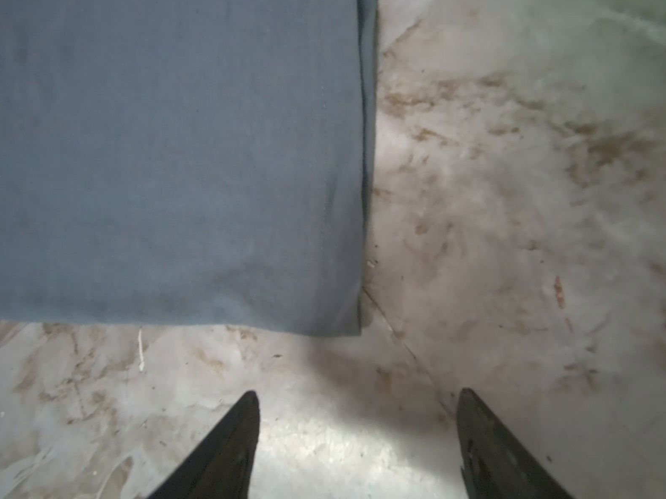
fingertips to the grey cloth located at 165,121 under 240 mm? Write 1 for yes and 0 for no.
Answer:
1
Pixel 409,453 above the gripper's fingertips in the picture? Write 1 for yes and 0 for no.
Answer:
0
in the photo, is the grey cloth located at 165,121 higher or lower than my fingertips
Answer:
higher
